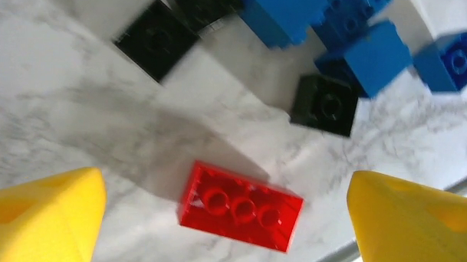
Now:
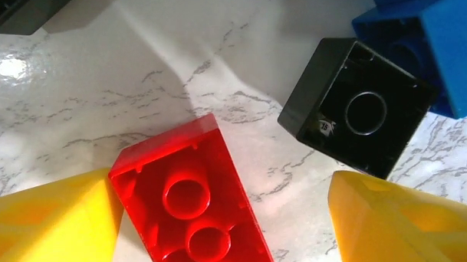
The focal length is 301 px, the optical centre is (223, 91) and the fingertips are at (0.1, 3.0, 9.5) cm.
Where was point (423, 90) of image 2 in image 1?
[354, 90]
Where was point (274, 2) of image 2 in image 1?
[276, 54]
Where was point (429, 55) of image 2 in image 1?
[352, 73]
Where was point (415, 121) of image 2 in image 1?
[354, 105]
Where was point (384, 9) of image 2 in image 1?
[331, 50]
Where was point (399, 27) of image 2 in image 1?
[337, 62]
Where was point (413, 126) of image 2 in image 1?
[354, 107]
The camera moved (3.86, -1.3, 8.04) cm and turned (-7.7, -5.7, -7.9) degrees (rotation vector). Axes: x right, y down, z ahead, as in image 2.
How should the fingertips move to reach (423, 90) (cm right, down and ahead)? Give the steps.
In image 1: (354, 90)
Lens distortion: small
With the camera's turn undone = (354, 90) rotated by (7.7, 5.7, 7.9) degrees = (394, 70)
Parallax in x = 394 - 423 = -29 px
Pixels from centre = 394 - 223 = 171 px
Depth = (focal length · move right - pixels from centre · move ahead) / parallax = (301 · 3.86 - 171 · 8.04) / (-29) = (1161.86 - 1374.84) / (-29) = -212.98 / (-29) = 7.3 cm
Right of the camera = (x - centre x) · depth / focal length = (423 - 223) · 7.3 / 301 = 4.9 cm
Down from the camera = (y - centre y) · depth / focal length = (90 - 91) · 7.3 / 301 = 0.0 cm
Offset = (right, down, depth) - fingertips = (4.9, 0.0, 7.3) - (0.1, 3.0, 9.5) = (4.8, -3.0, -2.2) cm
Between the fingers? no
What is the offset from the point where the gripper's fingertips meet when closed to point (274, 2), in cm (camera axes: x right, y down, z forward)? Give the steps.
In image 1: (276, 54)
Lens distortion: small
With the camera's turn undone = (276, 54) rotated by (7.7, 5.7, 7.9) degrees = (317, 21)
Parallax in x = 317 - 274 = 43 px
Pixels from centre = 317 - 223 = 94 px
Depth = (focal length · move right - pixels from centre · move ahead) / parallax = (301 · 3.86 - 94 · 8.04) / 43 = (1161.86 - 755.76) / 43 = 406.1 / 43 = 9.4 cm
Right of the camera = (x - centre x) · depth / focal length = (274 - 223) · 9.4 / 301 = 1.6 cm
Down from the camera = (y - centre y) · depth / focal length = (2 - 91) · 9.4 / 301 = -2.8 cm
Offset = (right, down, depth) - fingertips = (1.6, -2.8, 9.4) - (0.1, 3.0, 9.5) = (1.5, -5.8, -0.1) cm
Between the fingers? no
